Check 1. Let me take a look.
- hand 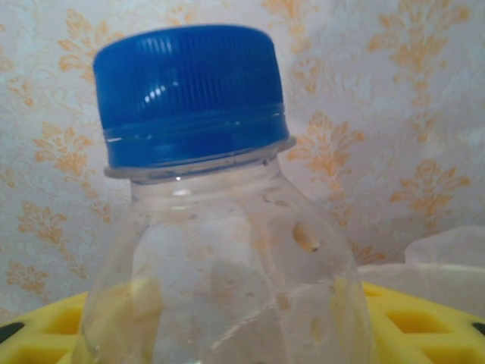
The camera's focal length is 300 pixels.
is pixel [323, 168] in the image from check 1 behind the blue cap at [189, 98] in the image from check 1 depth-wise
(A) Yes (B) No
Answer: (A) Yes
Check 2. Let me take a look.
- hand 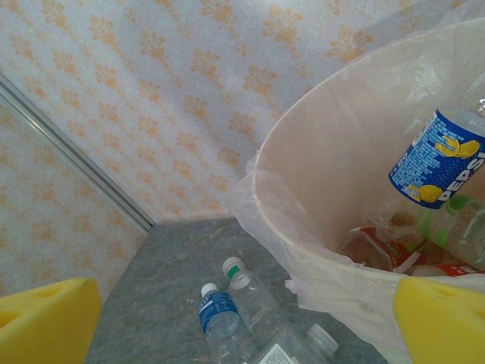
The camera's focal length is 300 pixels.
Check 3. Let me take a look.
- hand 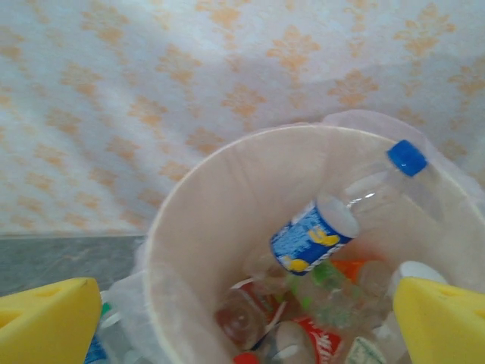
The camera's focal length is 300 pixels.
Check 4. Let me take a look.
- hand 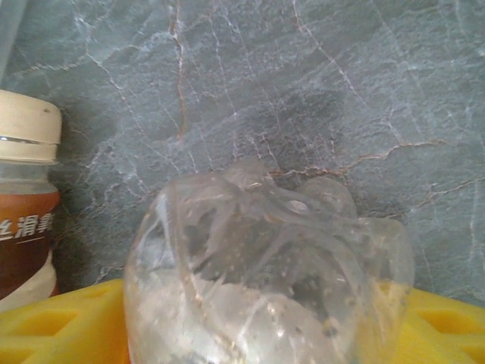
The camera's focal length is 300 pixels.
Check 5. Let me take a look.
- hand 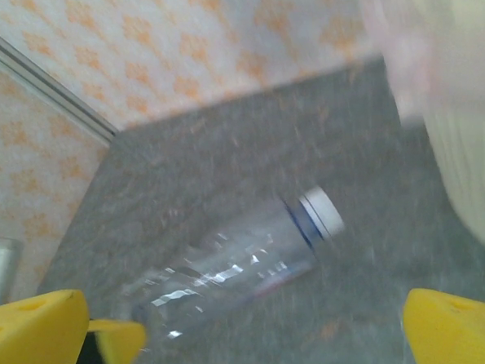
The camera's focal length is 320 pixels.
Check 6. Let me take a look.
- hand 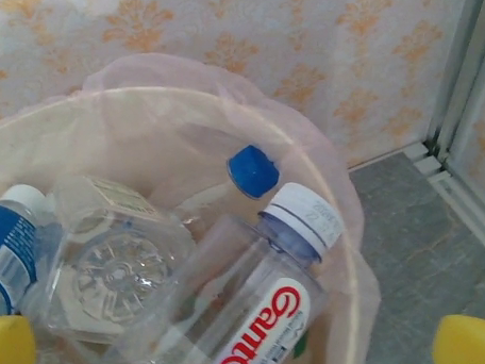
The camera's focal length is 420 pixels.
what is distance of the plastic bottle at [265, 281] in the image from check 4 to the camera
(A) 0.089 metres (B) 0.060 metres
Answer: (B) 0.060 metres
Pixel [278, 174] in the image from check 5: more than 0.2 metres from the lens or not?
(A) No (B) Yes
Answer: (B) Yes
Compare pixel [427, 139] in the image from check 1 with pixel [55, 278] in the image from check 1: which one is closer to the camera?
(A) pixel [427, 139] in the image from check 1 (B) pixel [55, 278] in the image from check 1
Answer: (A) pixel [427, 139] in the image from check 1
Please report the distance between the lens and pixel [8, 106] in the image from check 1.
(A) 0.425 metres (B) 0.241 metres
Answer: (B) 0.241 metres
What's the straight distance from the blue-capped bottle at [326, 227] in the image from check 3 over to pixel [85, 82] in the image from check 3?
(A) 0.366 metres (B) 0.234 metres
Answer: (A) 0.366 metres
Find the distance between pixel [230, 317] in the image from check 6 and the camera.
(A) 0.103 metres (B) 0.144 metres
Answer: (B) 0.144 metres
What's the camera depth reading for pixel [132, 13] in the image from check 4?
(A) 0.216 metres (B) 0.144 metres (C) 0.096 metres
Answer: (C) 0.096 metres
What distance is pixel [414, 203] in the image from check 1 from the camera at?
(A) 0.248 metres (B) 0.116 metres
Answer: (A) 0.248 metres
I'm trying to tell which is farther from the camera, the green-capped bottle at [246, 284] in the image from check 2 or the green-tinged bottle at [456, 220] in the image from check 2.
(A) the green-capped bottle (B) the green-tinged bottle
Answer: (A) the green-capped bottle
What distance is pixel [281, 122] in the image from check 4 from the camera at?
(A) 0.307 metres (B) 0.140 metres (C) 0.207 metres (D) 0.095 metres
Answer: (D) 0.095 metres
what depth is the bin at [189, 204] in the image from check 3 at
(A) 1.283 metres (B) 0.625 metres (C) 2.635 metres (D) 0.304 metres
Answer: (D) 0.304 metres
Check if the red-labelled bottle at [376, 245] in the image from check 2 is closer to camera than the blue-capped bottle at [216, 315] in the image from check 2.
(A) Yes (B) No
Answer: (A) Yes
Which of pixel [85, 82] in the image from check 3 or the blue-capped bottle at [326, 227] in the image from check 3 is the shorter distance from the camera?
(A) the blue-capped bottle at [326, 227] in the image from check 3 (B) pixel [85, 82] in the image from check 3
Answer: (A) the blue-capped bottle at [326, 227] in the image from check 3
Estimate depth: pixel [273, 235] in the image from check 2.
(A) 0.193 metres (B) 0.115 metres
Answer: (A) 0.193 metres
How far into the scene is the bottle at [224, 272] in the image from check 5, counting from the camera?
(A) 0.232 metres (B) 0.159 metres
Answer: (A) 0.232 metres
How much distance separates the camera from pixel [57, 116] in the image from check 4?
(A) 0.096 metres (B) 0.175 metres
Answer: (A) 0.096 metres
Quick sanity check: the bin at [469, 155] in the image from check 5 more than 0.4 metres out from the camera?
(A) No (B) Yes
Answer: (A) No
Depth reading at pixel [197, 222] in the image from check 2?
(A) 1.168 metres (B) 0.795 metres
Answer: (B) 0.795 metres
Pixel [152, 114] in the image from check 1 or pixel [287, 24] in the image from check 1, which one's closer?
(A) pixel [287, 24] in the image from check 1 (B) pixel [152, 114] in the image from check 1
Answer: (B) pixel [152, 114] in the image from check 1
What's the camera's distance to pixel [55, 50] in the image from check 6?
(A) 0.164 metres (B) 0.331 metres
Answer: (B) 0.331 metres
